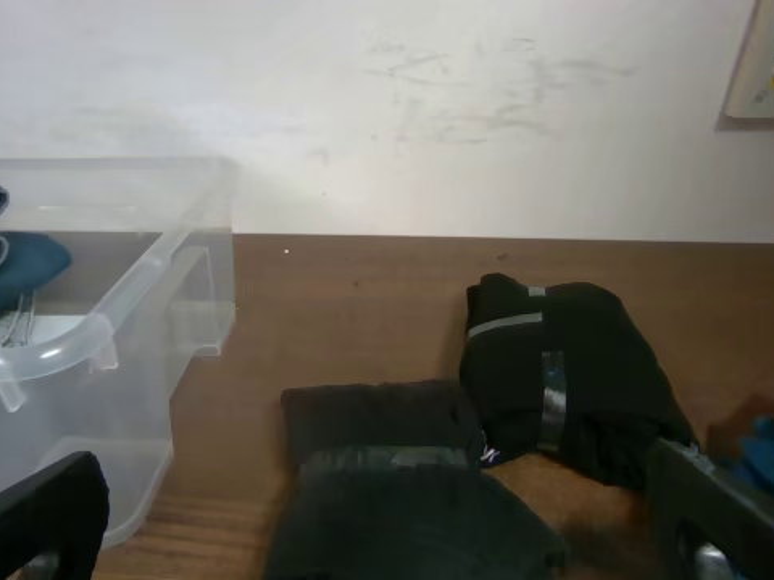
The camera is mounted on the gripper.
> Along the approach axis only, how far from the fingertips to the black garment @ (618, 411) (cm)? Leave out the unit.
16.7
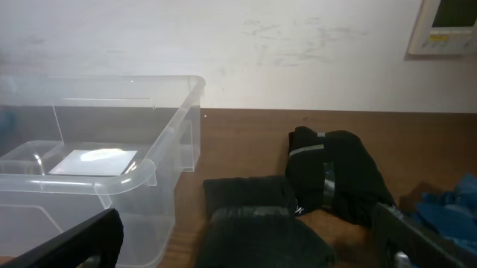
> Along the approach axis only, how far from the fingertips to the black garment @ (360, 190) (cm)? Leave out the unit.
16.6
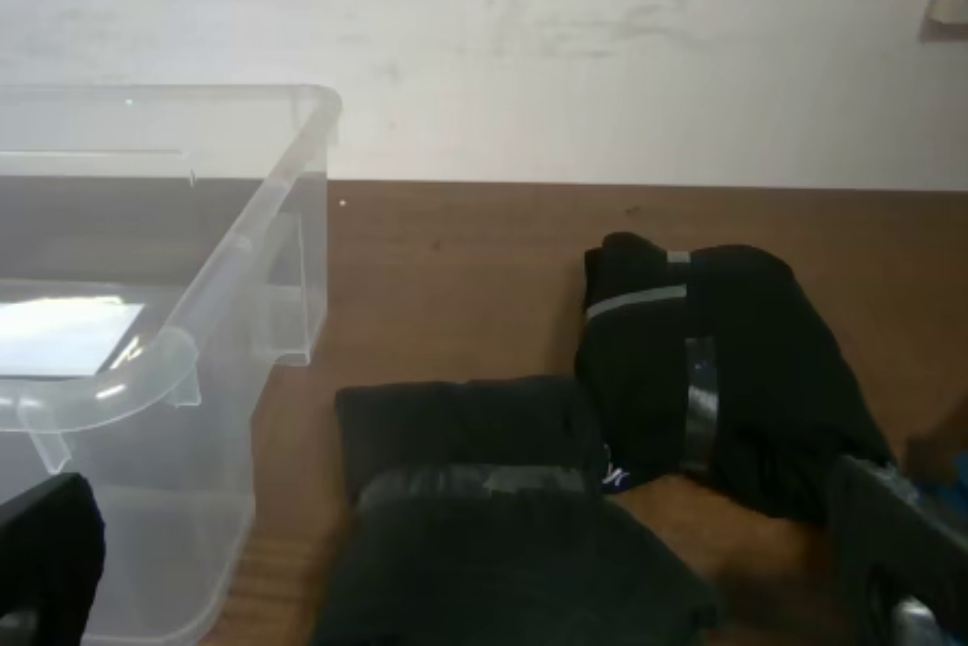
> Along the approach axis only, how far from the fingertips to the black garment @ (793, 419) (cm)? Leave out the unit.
16.6
